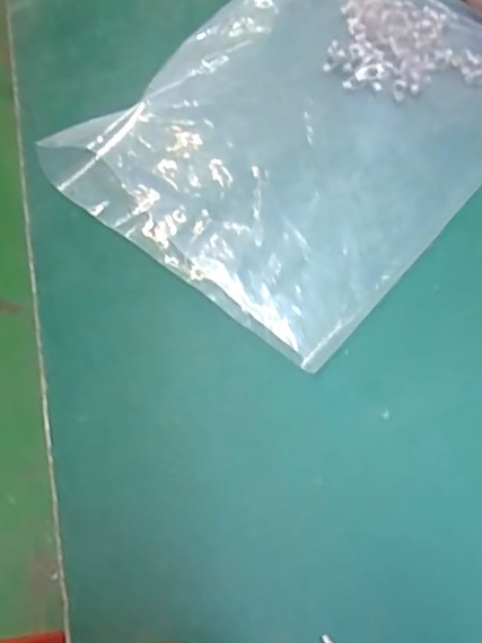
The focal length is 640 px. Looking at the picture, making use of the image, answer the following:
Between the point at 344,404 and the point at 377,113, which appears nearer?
the point at 344,404

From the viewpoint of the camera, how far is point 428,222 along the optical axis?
0.35 m

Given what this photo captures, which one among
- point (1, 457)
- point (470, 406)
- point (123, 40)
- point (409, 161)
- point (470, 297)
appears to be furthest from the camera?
point (1, 457)

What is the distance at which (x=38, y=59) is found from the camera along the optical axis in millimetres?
451

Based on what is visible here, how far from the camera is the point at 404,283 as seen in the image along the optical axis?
33.7 cm

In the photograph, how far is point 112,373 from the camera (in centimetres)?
32.3

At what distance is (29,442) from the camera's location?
1072mm

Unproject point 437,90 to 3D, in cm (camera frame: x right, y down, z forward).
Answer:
(12.8, -15.0, 41.1)

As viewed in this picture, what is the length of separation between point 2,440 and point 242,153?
0.85 meters

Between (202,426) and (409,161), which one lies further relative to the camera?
(409,161)

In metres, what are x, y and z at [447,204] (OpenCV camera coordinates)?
(0.118, -0.067, 0.360)

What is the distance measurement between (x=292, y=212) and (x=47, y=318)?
0.14 metres

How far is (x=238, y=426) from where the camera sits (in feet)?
1.00

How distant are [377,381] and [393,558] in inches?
3.25

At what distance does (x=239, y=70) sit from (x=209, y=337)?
7.17 inches

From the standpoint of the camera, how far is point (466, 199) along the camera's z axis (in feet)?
1.20

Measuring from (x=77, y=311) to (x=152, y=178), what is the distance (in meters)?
0.10

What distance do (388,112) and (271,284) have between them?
0.15 m

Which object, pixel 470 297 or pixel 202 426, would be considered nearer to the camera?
pixel 202 426

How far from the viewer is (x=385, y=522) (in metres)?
0.28

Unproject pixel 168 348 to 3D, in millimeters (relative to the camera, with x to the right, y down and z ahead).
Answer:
(-36, 13, 329)

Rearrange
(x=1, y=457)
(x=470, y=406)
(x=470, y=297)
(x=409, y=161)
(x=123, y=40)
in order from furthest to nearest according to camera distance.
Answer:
(x=1, y=457) → (x=123, y=40) → (x=409, y=161) → (x=470, y=297) → (x=470, y=406)

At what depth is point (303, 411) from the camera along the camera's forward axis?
1.003 ft
